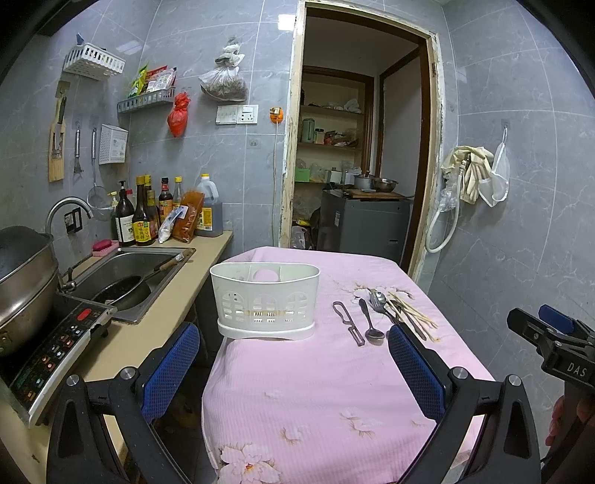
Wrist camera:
Question: I need to know which of pixel column 196, row 95 and pixel column 334, row 116 is farther from the camera.
Answer: Pixel column 334, row 116.

Question: How far from the camera would you say the sink near column 126, row 268 is?
Answer: 27.0 inches.

Question: Estimate depth: pixel column 371, row 226.
Answer: 55.1 inches.

Question: What depth would a depth sensor at the camera report for pixel column 388, row 245?
Answer: 58.1 inches.

Question: What distance is pixel column 259, row 213 from the camera at?
Answer: 37.8 inches.

Question: Distance of pixel column 472, row 349 relative to the sink near column 126, row 268?
Answer: 58.0 inches.

Question: How far into the scene is pixel column 352, row 299, counting from the camera?
Answer: 21.9 inches.

Question: what is distance of pixel column 472, row 349 to the camera
Answer: 29.2 inches.

